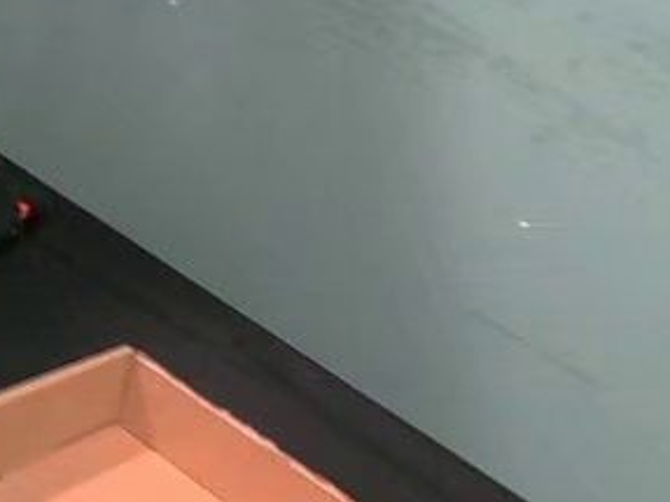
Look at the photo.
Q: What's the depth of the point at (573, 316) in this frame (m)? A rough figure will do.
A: ~0.72m.
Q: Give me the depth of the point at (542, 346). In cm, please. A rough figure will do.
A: ~74cm.
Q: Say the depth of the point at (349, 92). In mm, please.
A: ~794mm.
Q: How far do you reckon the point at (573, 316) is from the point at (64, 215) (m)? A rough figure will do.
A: ~0.39m.
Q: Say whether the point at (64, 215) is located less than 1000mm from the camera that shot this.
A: Yes.
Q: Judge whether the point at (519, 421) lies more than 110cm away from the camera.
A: No.
